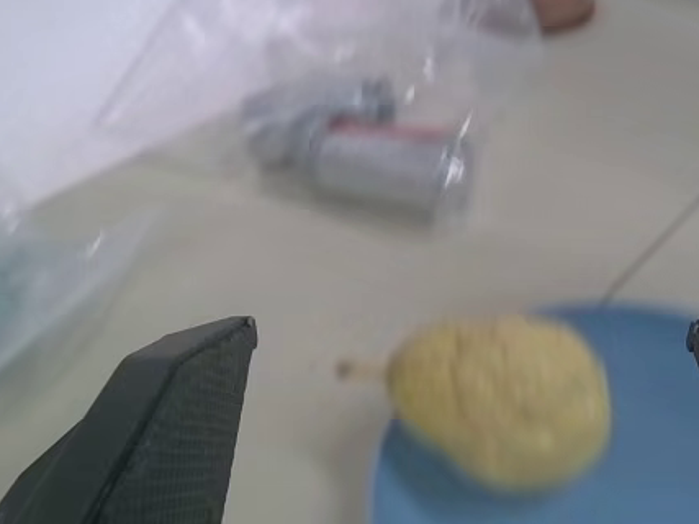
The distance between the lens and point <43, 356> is 38.0 cm.
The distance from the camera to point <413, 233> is 41.6 cm.
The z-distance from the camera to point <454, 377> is 23.7 cm.
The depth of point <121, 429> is 6.7 cm.
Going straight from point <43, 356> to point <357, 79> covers 28.4 cm.
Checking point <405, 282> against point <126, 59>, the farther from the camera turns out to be point <126, 59>.
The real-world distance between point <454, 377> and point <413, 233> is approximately 18.9 cm.
